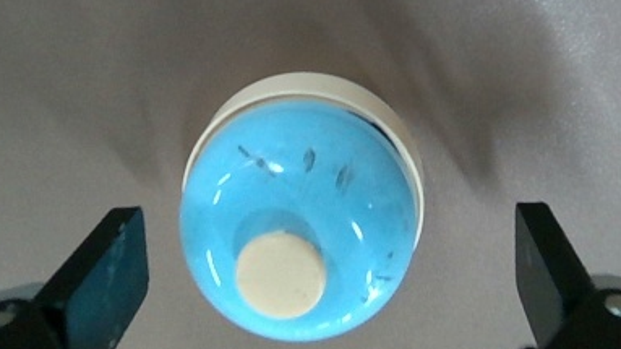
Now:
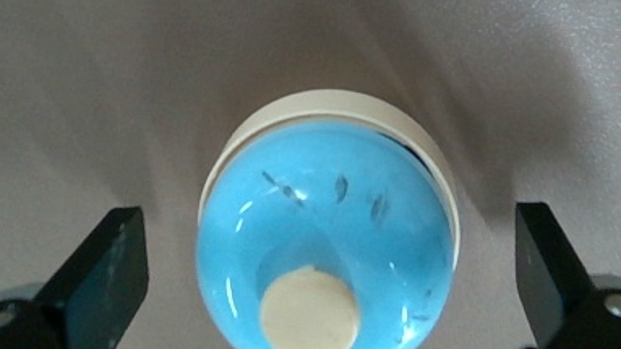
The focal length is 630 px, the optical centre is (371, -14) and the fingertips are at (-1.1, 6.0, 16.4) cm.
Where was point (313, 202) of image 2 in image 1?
[284, 173]
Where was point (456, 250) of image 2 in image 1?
[420, 217]
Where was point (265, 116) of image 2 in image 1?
[245, 95]
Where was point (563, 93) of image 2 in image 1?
[542, 71]
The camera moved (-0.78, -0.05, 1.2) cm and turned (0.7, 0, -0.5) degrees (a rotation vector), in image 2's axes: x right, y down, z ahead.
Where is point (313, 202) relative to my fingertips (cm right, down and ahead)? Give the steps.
Match in image 1: (284, 173)
Lens distortion: small
Corrected for the turn = (284, 173) rotated by (-0.7, 0, 0.5) degrees = (282, 181)
Shift in x = 282 - 313 = -31 px
Pixels from centre = 282 - 371 = -89 px
Depth = (focal length * move right - pixels from centre * move ahead) / shift = (630 * (-0.78) - (-89) * 1.2) / (-31) = (-491.4 - (-106.8)) / (-31) = -384.6 / (-31) = 12.4 cm
Right of the camera = (x - centre x) * depth / focal length = (313 - 371) * 12.4 / 630 = -1.1 cm
Down from the camera = (y - centre y) * depth / focal length = (202 - (-14)) * 12.4 / 630 = 4.3 cm
Offset = (right, down, depth) - fingertips = (-1.1, 4.3, 12.4) - (-1.1, 6.0, 16.4) = (0.0, -1.7, -4.0) cm
Between the fingers? no
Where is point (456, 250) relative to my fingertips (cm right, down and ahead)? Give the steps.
Match in image 1: (420, 217)
Lens distortion: small
Corrected for the turn = (420, 217) rotated by (-0.7, 0, 0.5) degrees = (418, 226)
Shift in x = 418 - 456 = -38 px
Pixels from centre = 418 - 371 = 47 px
Depth = (focal length * move right - pixels from centre * move ahead) / shift = (630 * (-0.78) - 47 * 1.2) / (-38) = (-491.4 - 56.4) / (-38) = -547.8 / (-38) = 14.4 cm
Right of the camera = (x - centre x) * depth / focal length = (456 - 371) * 14.4 / 630 = 1.9 cm
Down from the camera = (y - centre y) * depth / focal length = (250 - (-14)) * 14.4 / 630 = 6.0 cm
Offset = (right, down, depth) - fingertips = (1.9, 6.0, 14.4) - (-1.1, 6.0, 16.4) = (3.0, 0.0, -2.0) cm
Between the fingers? maybe
